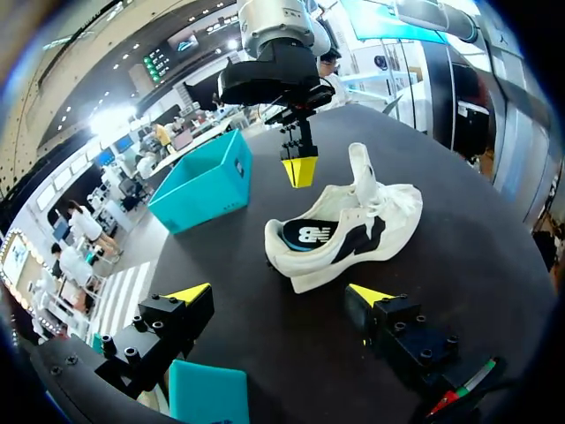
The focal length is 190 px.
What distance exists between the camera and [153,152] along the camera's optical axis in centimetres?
436.5

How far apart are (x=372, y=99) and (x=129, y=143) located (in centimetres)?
711.1

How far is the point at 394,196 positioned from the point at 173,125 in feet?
18.773

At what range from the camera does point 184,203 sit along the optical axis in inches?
19.07

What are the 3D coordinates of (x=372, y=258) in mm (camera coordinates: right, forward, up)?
(143, 262, -65)

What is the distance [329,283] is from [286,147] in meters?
0.214

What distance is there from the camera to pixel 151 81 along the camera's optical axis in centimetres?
413.9

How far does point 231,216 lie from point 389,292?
42.1 centimetres

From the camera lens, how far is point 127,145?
4.228 metres

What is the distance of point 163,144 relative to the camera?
13.682 feet

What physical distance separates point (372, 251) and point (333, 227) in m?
0.071

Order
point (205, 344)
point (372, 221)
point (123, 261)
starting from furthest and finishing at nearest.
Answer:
1. point (123, 261)
2. point (205, 344)
3. point (372, 221)

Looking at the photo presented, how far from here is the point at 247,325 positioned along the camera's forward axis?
27.1 cm

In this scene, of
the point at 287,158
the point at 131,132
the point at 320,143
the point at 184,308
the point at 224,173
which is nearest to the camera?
the point at 184,308

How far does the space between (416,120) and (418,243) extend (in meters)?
1.989

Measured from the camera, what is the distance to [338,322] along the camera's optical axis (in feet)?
0.747

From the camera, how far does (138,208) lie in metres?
3.968

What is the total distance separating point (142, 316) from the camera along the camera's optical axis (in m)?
0.052

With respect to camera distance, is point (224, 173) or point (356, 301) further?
point (224, 173)

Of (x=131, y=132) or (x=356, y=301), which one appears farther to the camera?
(x=131, y=132)

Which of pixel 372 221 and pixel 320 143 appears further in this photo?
pixel 320 143

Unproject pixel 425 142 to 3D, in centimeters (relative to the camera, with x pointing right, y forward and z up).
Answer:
(46.3, 42.6, 23.5)

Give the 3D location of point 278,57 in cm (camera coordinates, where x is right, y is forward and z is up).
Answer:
(-0.2, 14.5, 16.9)
